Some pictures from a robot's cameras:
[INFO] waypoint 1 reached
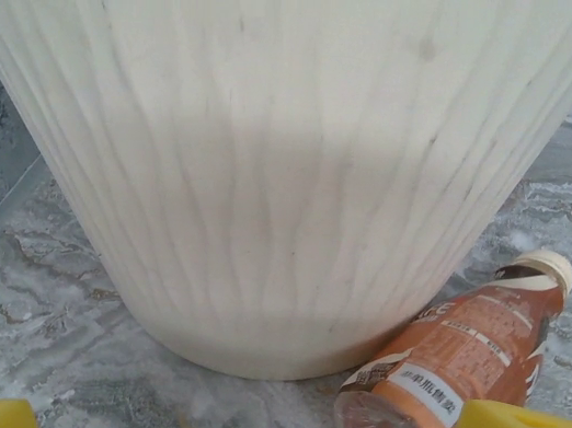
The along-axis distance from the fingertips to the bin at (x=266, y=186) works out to 1.7 inches.
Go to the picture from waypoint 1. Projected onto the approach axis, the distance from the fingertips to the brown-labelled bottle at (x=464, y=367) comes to 2.7 inches.
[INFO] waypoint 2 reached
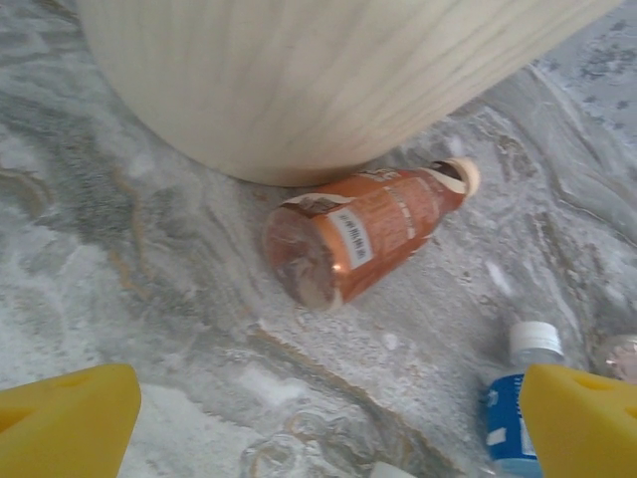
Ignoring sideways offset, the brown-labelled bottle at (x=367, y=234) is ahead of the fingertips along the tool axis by 3.8 inches.
